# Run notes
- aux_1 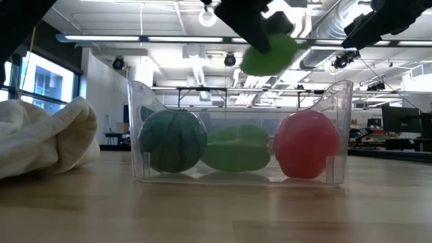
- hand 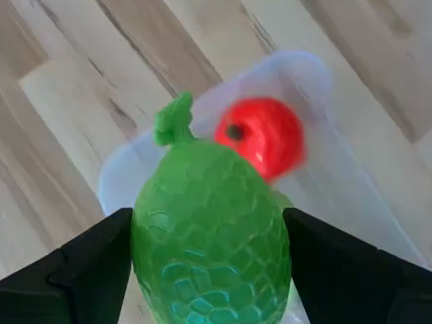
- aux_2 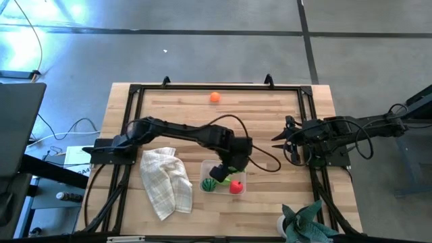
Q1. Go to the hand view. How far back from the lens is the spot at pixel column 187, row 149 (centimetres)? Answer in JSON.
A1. {"value_cm": 10.1}

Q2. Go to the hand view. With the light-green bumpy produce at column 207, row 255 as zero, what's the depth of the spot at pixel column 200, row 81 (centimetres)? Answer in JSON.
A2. {"value_cm": 16.8}

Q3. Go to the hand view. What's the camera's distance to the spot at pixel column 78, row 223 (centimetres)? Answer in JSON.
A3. {"value_cm": 23.2}

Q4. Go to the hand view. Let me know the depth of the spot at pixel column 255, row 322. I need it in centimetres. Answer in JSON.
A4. {"value_cm": 8.5}

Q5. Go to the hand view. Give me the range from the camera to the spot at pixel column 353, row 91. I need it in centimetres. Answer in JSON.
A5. {"value_cm": 26.1}

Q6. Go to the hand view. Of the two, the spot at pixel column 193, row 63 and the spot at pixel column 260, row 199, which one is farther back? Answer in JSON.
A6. {"value": "spot at pixel column 193, row 63"}

